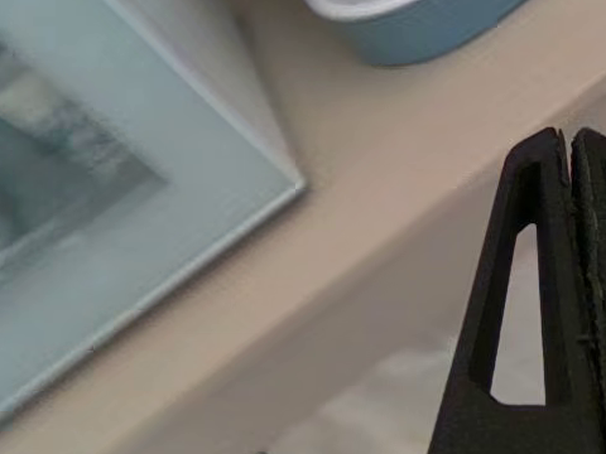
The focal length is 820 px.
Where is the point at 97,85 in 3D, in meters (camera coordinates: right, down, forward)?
(-0.120, -0.087, 0.534)

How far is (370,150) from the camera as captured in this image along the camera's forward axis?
0.611m

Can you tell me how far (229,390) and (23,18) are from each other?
267 millimetres

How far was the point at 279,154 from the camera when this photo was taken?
0.596 metres

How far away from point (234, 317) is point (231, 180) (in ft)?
0.308

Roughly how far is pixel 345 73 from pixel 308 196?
131 millimetres

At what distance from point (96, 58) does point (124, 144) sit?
0.204 ft

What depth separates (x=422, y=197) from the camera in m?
0.546

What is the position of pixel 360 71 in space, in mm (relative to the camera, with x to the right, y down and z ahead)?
(48, -130, 682)

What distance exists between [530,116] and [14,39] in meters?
0.309

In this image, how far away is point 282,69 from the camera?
0.755 metres

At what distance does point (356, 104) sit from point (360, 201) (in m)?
0.108

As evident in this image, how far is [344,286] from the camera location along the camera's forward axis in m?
0.559

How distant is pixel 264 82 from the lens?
758 millimetres

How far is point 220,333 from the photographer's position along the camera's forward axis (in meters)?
0.588

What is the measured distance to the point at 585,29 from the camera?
54.6cm

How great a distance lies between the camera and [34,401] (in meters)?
0.667

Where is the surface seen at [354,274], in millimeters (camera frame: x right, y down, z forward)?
(35, 31, 553)
